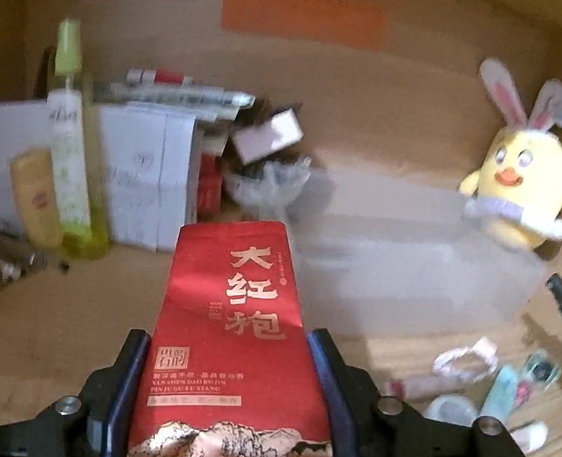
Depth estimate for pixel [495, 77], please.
42.8cm

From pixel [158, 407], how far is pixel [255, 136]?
33.5cm

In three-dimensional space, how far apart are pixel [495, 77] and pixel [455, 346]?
40.1cm

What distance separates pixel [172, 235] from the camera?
32.2cm

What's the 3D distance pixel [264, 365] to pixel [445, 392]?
19.9cm

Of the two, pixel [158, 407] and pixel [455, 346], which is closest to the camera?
Pixel [158, 407]

